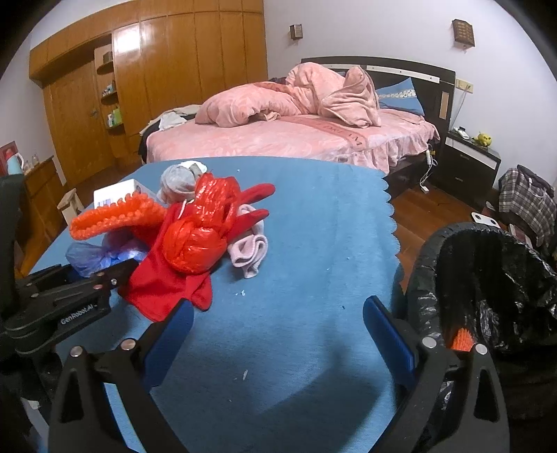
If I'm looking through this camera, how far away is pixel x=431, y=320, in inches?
around 4.4 in
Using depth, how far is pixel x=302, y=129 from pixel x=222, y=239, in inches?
around 30.5 in
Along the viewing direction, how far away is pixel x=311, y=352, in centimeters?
around 13.4 cm
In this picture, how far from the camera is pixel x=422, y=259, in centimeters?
around 16.2 cm
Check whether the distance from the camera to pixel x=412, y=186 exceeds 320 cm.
no
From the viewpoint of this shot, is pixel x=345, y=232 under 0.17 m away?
no
